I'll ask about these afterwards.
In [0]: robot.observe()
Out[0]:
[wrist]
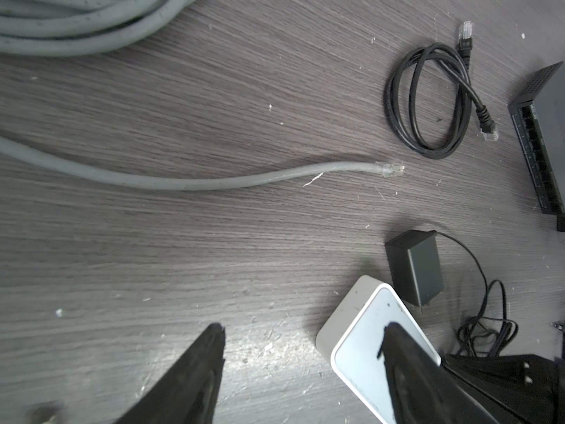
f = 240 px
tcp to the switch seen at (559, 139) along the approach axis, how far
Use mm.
238 mm.
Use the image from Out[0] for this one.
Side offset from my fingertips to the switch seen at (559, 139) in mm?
332 mm to the right.
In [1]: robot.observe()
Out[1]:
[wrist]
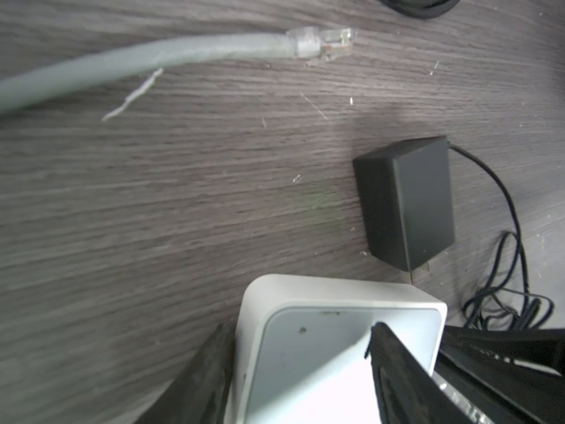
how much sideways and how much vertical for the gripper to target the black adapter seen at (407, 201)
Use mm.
44 mm to the right; 44 mm up.
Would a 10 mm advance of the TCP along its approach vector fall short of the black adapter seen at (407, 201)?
Yes.
